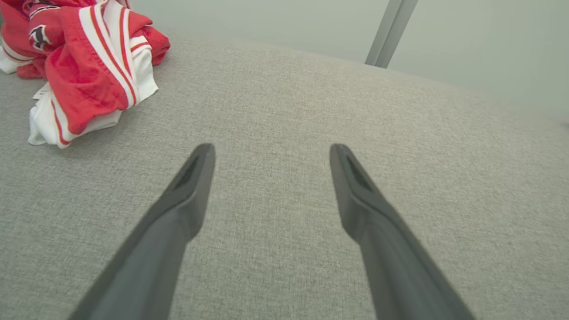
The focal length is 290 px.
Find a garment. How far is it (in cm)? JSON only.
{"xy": [81, 42], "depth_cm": 21.1}
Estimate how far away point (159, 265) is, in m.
0.068
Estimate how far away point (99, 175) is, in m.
0.198
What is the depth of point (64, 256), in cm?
15.8
